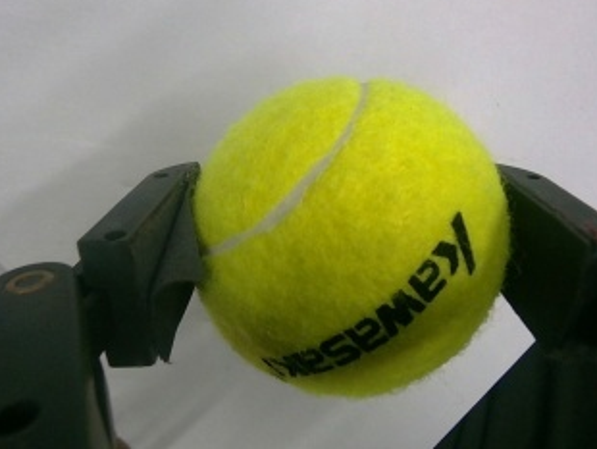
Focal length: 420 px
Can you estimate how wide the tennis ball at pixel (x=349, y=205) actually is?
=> 5.4 centimeters
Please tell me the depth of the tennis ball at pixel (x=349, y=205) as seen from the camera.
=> 6.0 centimeters
